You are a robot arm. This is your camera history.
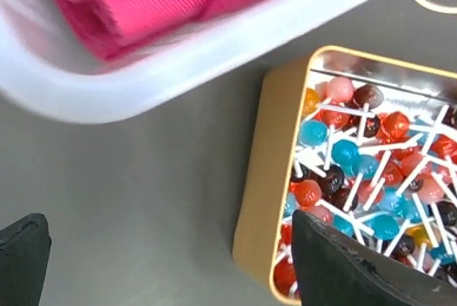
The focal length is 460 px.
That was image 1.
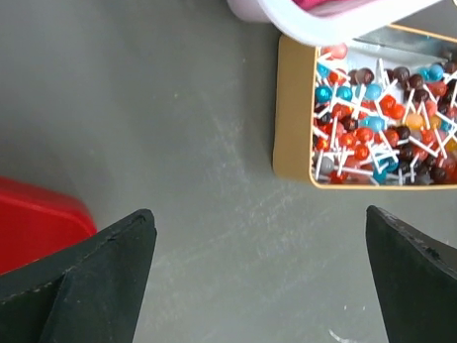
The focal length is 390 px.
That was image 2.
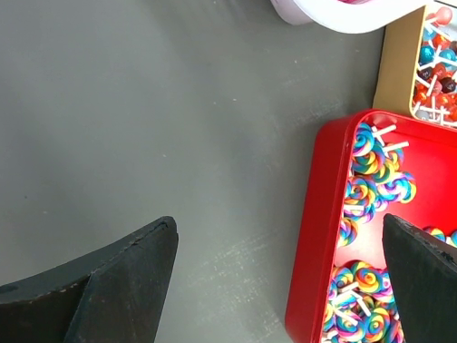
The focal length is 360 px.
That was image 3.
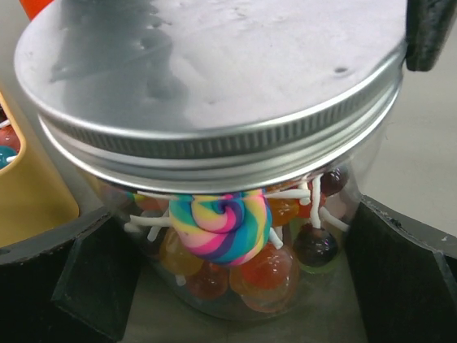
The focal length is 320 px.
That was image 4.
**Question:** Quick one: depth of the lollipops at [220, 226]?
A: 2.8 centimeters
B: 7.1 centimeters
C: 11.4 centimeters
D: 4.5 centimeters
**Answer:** B

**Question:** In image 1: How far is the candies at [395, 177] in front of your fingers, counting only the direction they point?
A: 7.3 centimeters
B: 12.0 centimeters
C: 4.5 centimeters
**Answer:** A

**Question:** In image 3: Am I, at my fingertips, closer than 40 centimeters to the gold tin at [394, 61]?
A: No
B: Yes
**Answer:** B

